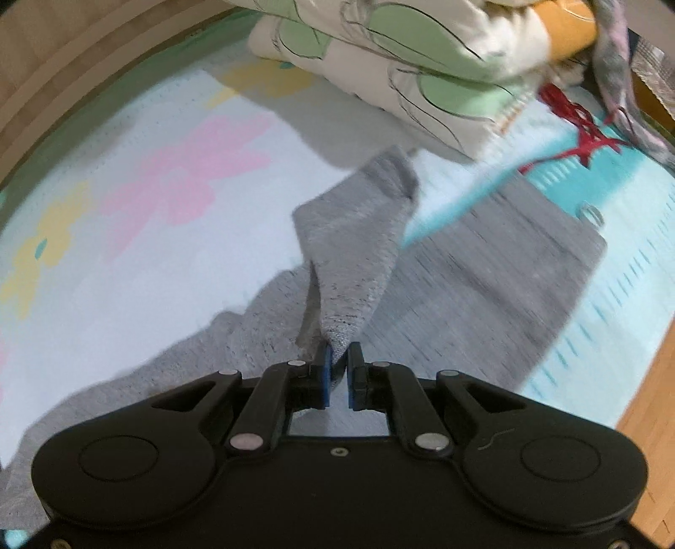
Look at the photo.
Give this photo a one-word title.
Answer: Fabric
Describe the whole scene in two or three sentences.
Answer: A black two-jawed gripper is holding a pinched-up part of a grey piece of fabric that lies on a pale surface with pink and yellow flowers. Folded cream cloth with green shapes is stacked at the top, with a tangle of red string or ribbon beside it. A bit of wooden surface shows at the lower right.
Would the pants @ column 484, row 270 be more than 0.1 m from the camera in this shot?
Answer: yes
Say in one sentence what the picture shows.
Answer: The picture shows a black gripper pinching grey cloth above a flower-patterned surface, with folded fabric stacked nearby.
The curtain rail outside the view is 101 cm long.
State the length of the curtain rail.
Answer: 101 cm
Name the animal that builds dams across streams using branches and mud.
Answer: The beaver builds dams using branches and mud.
